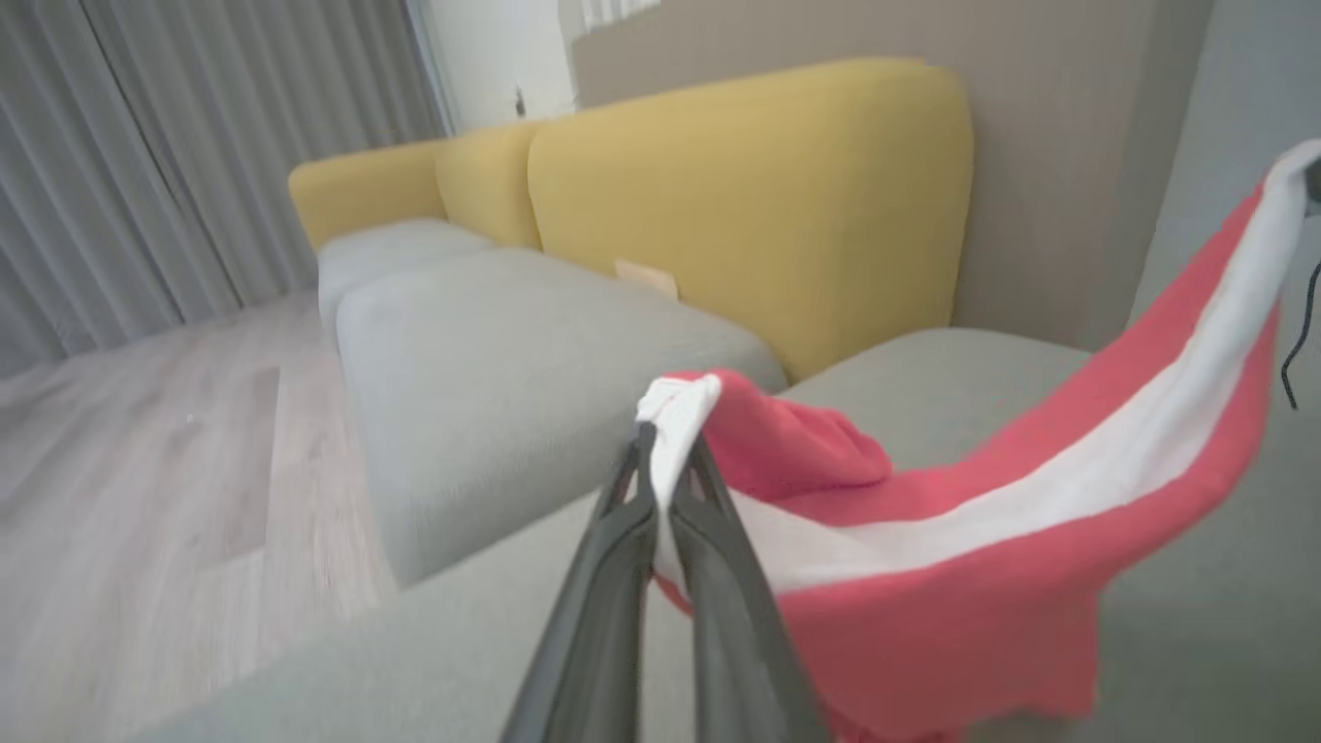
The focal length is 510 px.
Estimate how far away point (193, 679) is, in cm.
73.9
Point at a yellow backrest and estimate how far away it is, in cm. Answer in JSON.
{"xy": [772, 184], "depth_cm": 69.7}
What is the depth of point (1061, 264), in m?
0.713
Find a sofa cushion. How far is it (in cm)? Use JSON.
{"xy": [507, 349], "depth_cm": 75.1}
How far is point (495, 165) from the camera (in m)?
1.574
